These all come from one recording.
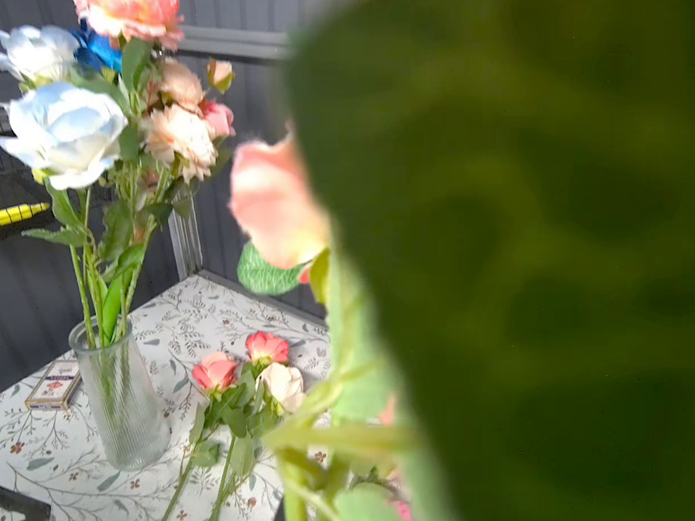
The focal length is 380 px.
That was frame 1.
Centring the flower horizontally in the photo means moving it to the right.
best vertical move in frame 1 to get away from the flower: down
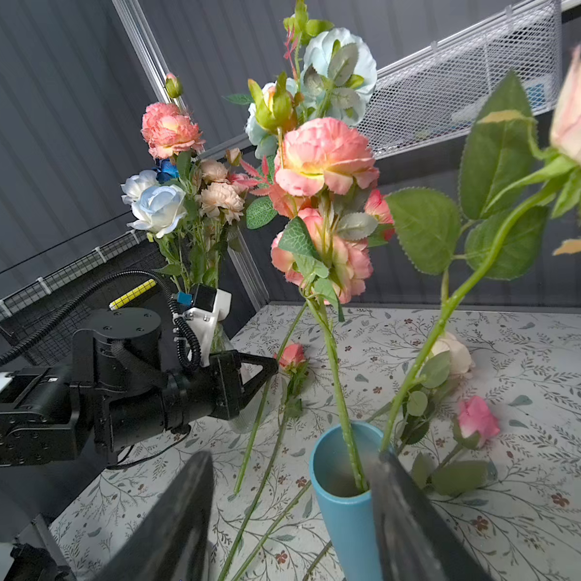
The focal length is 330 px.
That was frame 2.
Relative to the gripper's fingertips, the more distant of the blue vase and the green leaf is the blue vase.
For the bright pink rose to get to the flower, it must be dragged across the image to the left.
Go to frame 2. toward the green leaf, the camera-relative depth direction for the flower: closer
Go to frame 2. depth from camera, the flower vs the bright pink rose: farther
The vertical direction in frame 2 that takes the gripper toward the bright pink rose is up.
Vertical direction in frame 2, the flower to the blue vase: down.
